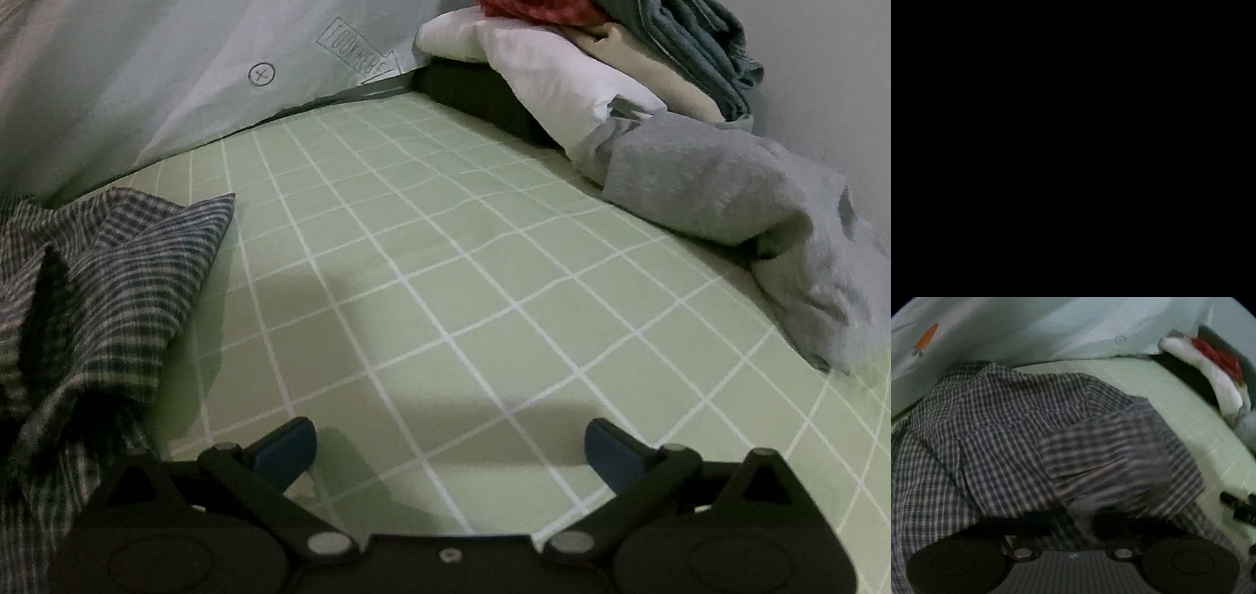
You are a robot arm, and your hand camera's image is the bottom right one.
1. Where along the depth axis is the spot at (x=1025, y=404), counting from the camera? No need to be exact.
approx. 236 millimetres
2. What's the z-distance of the spot at (x=957, y=335) from the camera? No need to be exact.
approx. 195 millimetres
3. Give the depth of the spot at (x=996, y=345) relative to the camera. No need to be exact.
approx. 255 millimetres
4. Find the real distance, not the image one, between the spot at (x=1025, y=404) and the spot at (x=996, y=345). No need to be exact.
approx. 163 millimetres
5. Could you estimate how far the spot at (x=1116, y=313) is from the camera? No need to be exact.
approx. 287 millimetres
6. Give me the depth of the spot at (x=1176, y=365). No need to be exact.
approx. 392 millimetres
7. Which of the two, the spot at (x=976, y=426) or the spot at (x=1112, y=345), is further from the camera?
the spot at (x=1112, y=345)
8. How far apart, point to point, are the spot at (x=1116, y=313) and the spot at (x=976, y=426)? No need to be exact.
approx. 387 millimetres
